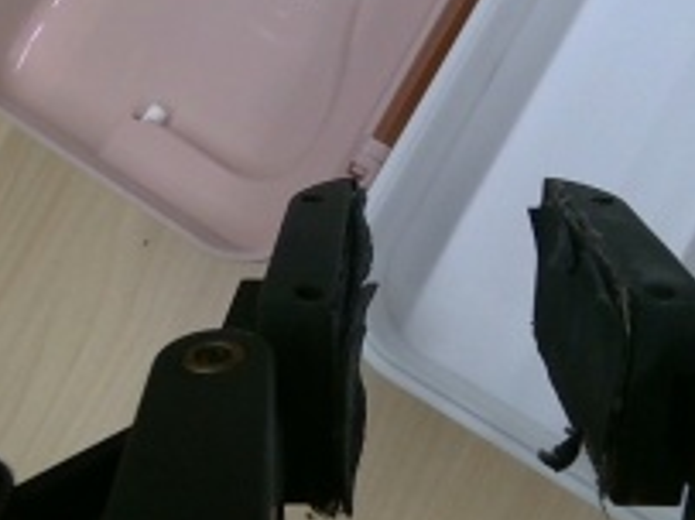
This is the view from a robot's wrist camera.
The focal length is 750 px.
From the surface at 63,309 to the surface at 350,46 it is 196 mm.
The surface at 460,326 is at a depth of 191 mm.
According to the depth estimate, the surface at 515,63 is 194 mm from the camera.
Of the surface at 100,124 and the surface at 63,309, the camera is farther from the surface at 63,309.
